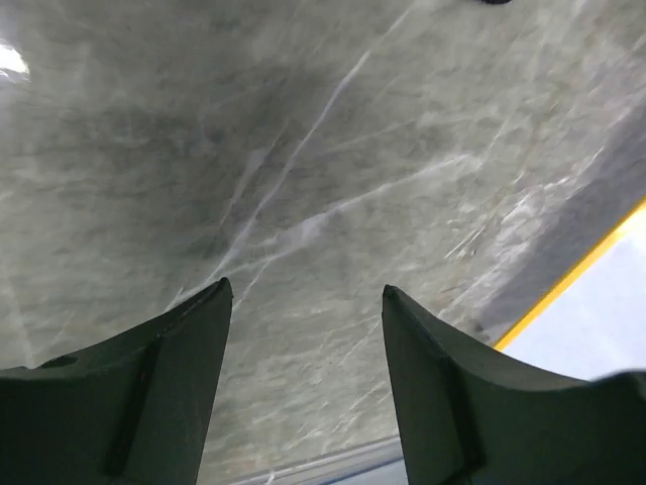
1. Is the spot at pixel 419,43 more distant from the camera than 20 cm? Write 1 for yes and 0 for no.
0
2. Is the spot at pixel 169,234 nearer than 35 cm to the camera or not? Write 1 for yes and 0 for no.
1
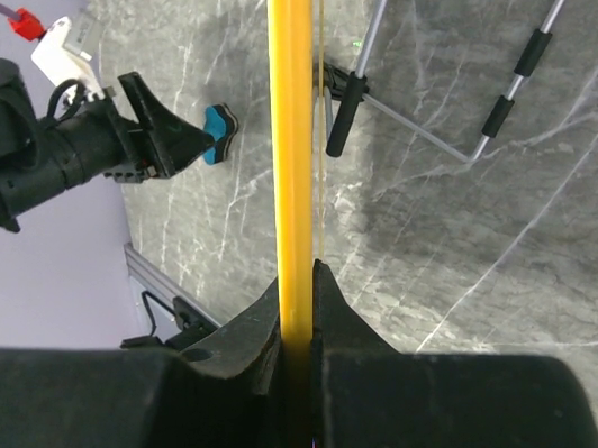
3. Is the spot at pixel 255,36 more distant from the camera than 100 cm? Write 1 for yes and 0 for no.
0
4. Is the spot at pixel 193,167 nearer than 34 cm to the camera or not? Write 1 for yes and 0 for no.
0
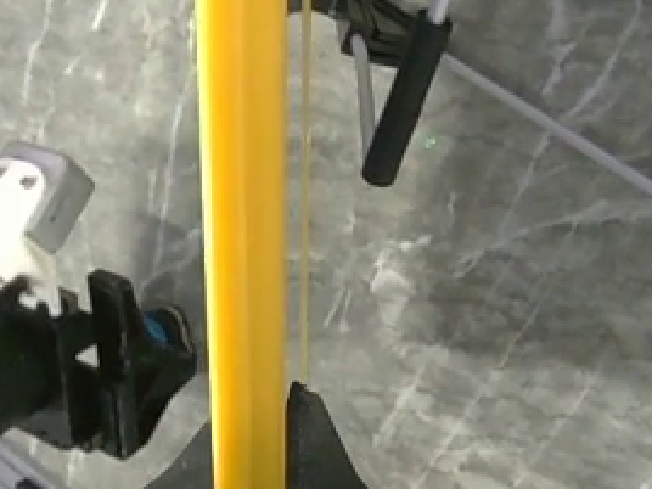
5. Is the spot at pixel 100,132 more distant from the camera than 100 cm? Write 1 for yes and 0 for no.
0
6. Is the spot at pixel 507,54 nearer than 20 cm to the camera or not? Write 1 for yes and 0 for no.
0
